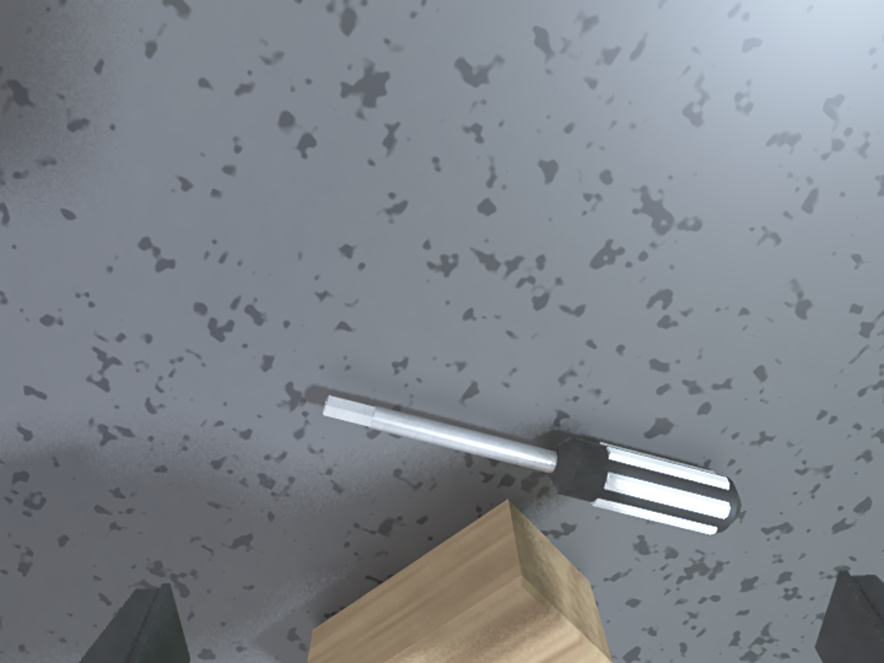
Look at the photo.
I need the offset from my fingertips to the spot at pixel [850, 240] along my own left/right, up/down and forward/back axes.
right by 7.1 centimetres, up by 3.9 centimetres, forward by 5.7 centimetres
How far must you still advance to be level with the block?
2.6 centimetres
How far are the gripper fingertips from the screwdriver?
4.5 centimetres
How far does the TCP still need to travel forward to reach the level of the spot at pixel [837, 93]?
5.8 centimetres
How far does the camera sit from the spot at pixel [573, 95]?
13.1 centimetres
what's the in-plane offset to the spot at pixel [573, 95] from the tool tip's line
right by 1.5 centimetres, up by 6.7 centimetres
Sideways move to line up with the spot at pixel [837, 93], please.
right by 6.3 centimetres
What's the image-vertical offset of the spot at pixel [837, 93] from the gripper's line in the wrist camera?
up by 6.7 centimetres
